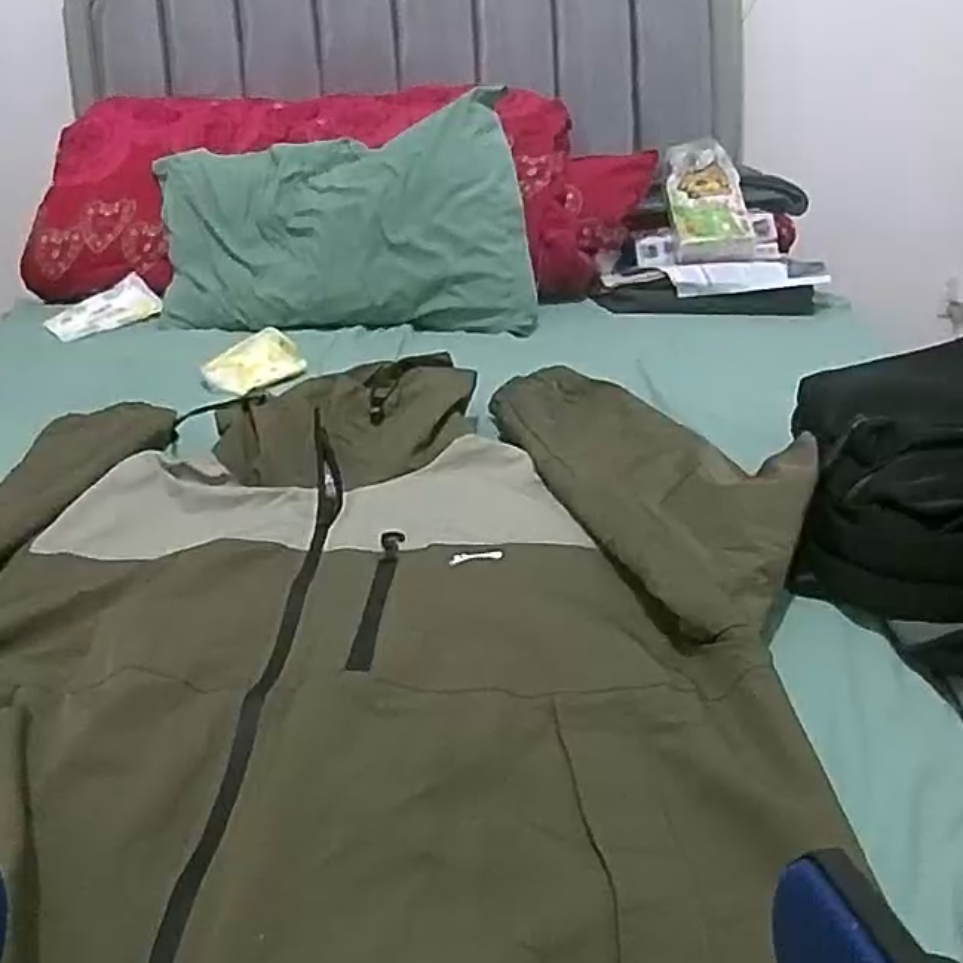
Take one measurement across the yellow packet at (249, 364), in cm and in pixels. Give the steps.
True span ≈ 11.6 cm
Endpoints: (206, 381), (295, 347)
Apparent span = √((295 - 206)² + (381 - 347)²) = 95 px
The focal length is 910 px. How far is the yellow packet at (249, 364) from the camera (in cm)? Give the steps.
Depth = focal length · true span / apparent span = 910 · 11.6 / 95 = 111.1 cm
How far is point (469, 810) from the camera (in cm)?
41.9
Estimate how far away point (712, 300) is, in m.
1.238
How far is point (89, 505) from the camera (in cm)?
72.0
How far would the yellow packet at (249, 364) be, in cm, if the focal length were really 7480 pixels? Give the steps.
Depth = focal length · true span / apparent span = 7480 · 11.6 / 95 = 913.3 cm
